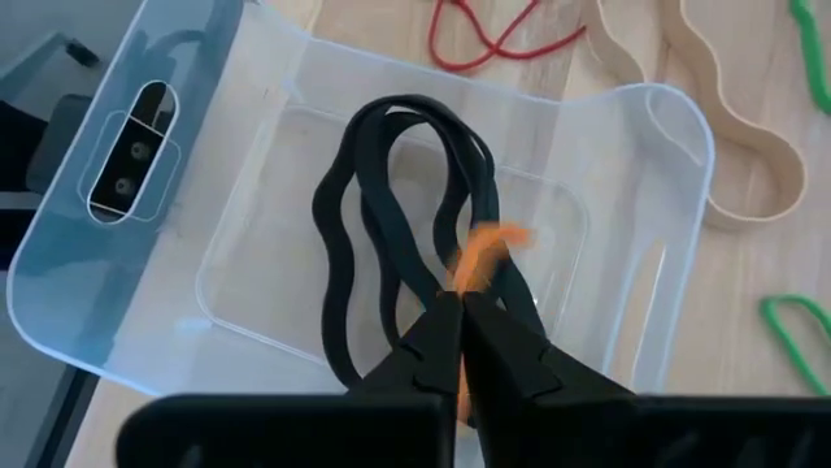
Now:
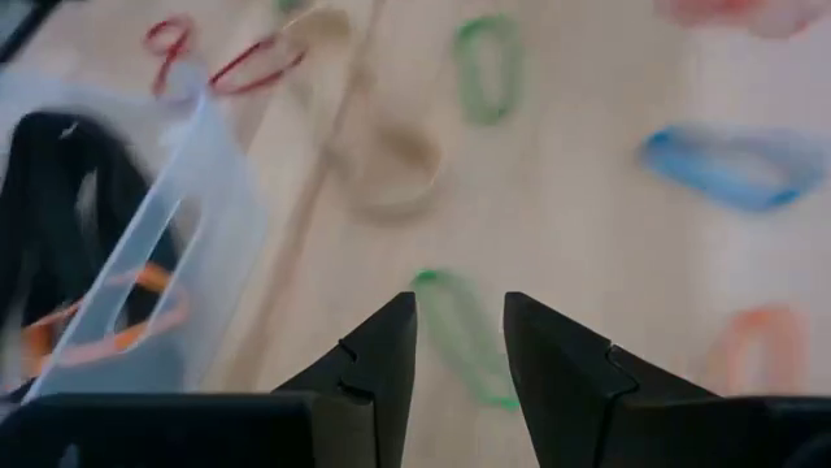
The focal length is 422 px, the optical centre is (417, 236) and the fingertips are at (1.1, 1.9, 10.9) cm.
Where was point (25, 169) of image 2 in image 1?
[349, 155]
